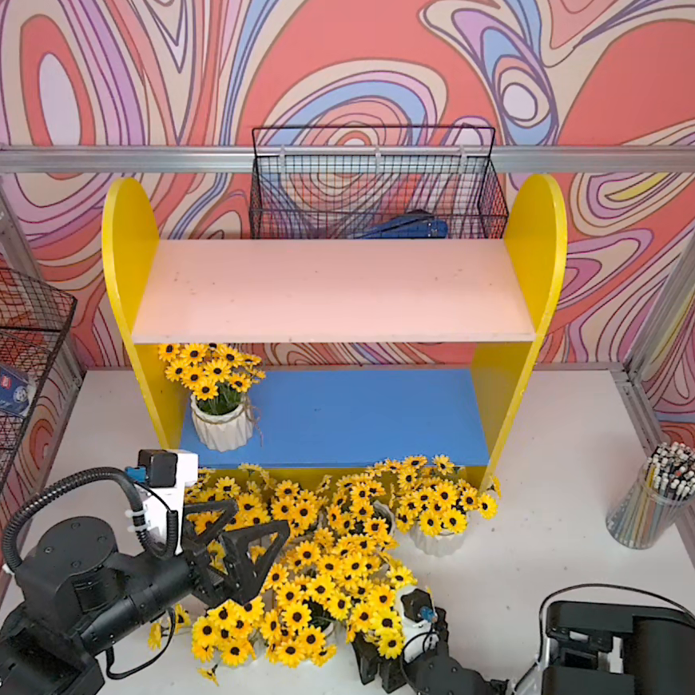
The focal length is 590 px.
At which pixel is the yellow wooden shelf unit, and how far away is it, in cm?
(499, 294), 74.4 cm
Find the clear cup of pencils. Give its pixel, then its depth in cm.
(670, 478), 83.8 cm
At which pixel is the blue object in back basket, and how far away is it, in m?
(420, 225), 0.902 m
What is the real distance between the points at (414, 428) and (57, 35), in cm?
75.0
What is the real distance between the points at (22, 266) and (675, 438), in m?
1.256
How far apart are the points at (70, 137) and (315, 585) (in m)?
0.761
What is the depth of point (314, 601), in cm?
75.4
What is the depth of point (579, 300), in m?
1.152
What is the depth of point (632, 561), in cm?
96.4
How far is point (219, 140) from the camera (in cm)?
91.3
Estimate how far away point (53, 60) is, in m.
0.819
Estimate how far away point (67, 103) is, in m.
0.860
